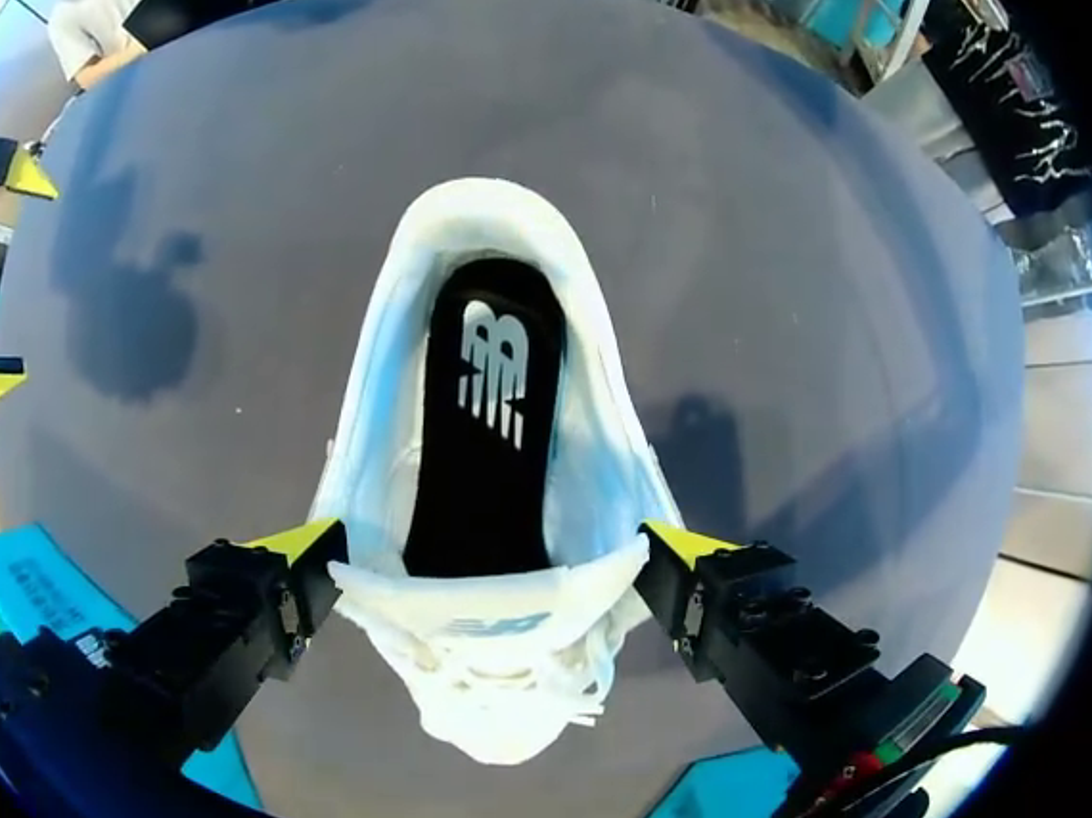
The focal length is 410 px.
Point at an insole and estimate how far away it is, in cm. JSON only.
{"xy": [499, 317], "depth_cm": 16.8}
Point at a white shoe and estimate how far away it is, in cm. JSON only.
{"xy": [527, 479], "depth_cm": 16.5}
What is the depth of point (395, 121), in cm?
22.3
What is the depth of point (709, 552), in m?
0.07
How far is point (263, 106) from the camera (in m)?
0.23
